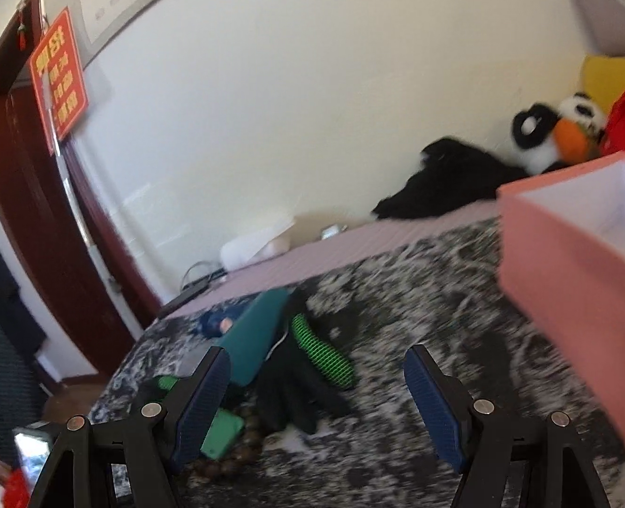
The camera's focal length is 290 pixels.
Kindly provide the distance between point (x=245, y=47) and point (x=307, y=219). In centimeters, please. Around 46.8 centimeters, point to point.
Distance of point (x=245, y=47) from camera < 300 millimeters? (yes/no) no
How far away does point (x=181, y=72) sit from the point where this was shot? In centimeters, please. Somewhere near 57.6 centimeters.
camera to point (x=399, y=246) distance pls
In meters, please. Its depth is about 0.470 meters.
